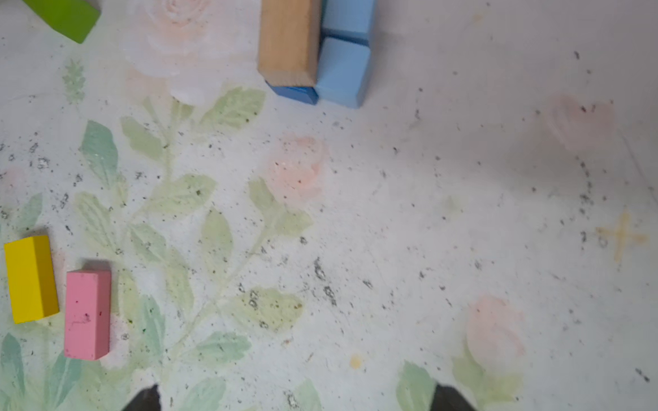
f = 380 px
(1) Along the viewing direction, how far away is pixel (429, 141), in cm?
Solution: 25 cm.
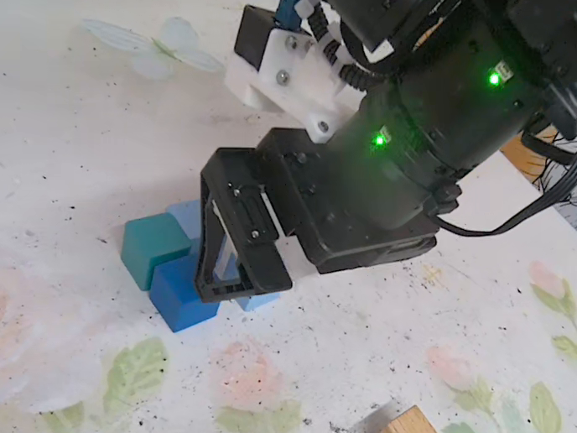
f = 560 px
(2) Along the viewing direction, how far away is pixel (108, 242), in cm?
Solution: 40 cm.
